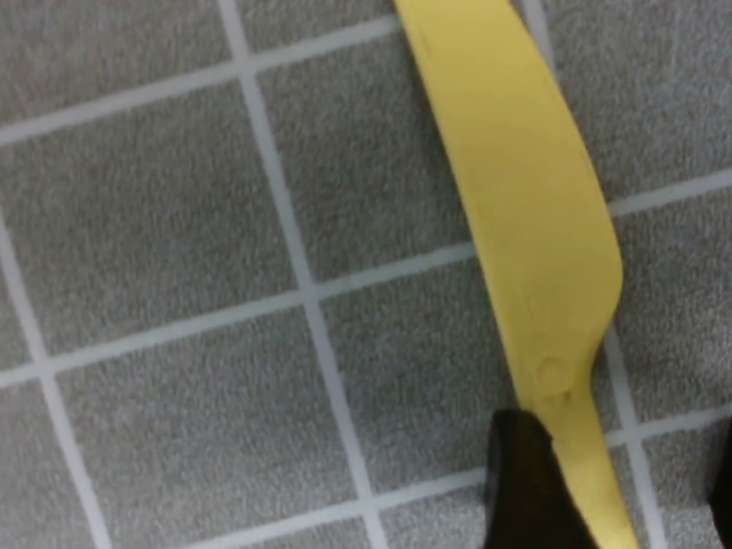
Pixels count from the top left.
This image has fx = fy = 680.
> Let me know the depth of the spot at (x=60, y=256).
5.1 inches
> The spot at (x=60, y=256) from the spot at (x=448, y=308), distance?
2.9 inches
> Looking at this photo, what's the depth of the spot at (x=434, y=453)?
5.1 inches
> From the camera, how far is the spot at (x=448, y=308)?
5.1 inches
